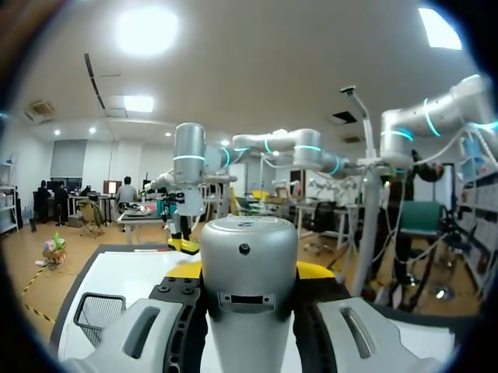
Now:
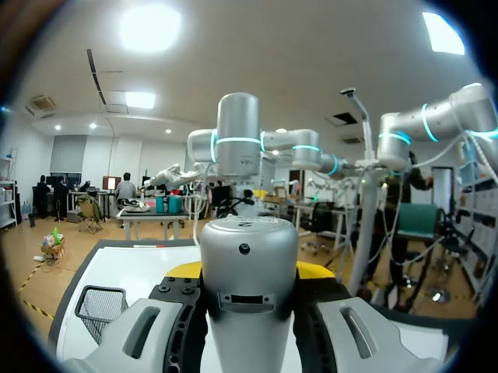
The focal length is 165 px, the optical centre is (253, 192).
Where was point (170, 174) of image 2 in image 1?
[171, 177]
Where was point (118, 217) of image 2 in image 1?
[119, 221]
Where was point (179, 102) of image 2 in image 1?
[178, 105]
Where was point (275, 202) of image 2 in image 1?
[276, 203]
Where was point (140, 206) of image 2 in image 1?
[141, 209]
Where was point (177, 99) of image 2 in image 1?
[176, 102]
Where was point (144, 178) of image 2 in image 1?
[144, 181]
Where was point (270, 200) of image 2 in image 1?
[271, 201]
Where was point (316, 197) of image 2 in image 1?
[317, 197]
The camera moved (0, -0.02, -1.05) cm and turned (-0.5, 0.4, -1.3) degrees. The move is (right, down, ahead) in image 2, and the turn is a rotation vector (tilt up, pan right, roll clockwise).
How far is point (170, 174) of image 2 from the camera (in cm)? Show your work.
Same point in image 1: (171, 177)
Lens distortion: too large to triangulate
Depth: about 150.8 cm
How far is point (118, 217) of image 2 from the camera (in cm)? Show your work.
Same point in image 1: (119, 221)
Lens distortion: too large to triangulate
Depth: about 108.2 cm
